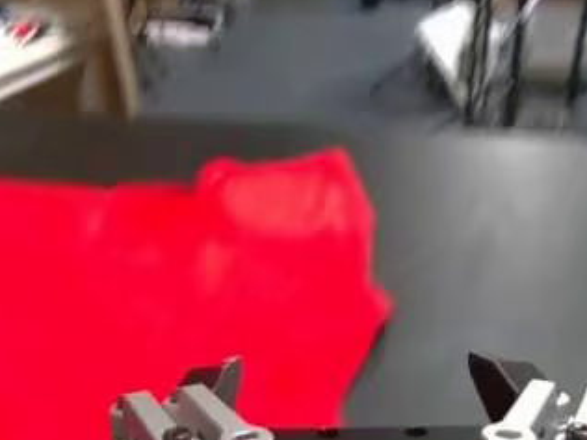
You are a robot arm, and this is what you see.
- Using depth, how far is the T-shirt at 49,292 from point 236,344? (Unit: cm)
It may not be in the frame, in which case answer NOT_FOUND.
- 14.5 cm
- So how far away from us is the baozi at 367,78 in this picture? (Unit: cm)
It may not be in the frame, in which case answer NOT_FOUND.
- NOT_FOUND
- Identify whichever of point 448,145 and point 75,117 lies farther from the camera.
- point 75,117
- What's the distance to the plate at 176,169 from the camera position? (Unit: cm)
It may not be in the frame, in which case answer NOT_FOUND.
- NOT_FOUND
